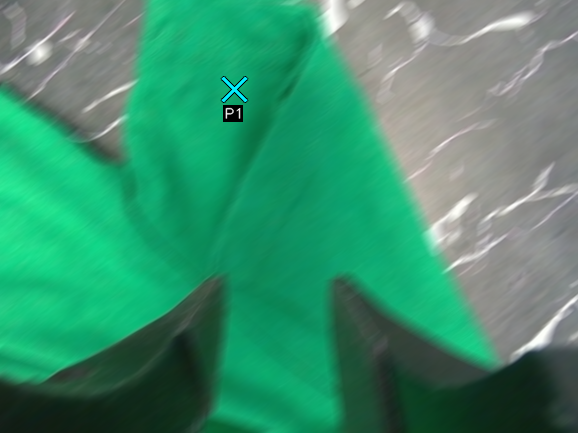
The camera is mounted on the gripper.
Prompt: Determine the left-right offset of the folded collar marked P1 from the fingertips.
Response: Best guess: 1.5 cm to the left.

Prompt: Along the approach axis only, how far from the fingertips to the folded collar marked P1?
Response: That'd be 6.5 cm.

